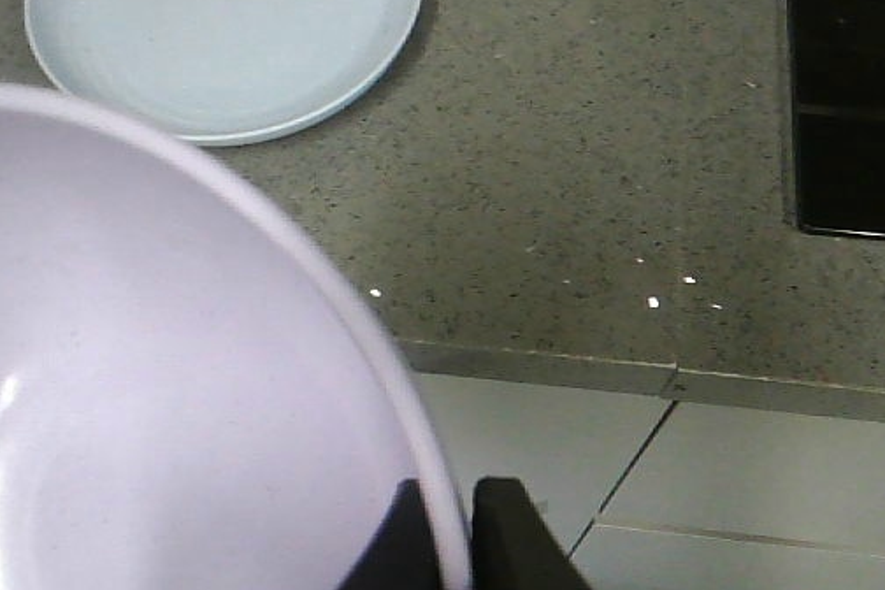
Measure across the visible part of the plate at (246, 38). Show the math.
Real size ≈ 20.6 cm
Edge pixels: (28, 38), (406, 38)
Size in pixels = 406 - 28 = 378 px
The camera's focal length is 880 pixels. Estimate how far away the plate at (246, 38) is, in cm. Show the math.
Distance = focal length · real size / size in pixels = 880 · 20.6 / 378 = 48.0 cm
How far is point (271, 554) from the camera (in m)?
0.15
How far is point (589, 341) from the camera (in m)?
0.43
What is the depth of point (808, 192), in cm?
45.9
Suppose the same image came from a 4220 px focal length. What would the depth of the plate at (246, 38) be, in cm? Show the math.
Distance = focal length · real size / size in pixels = 4220 · 20.6 / 378 = 230.0 cm
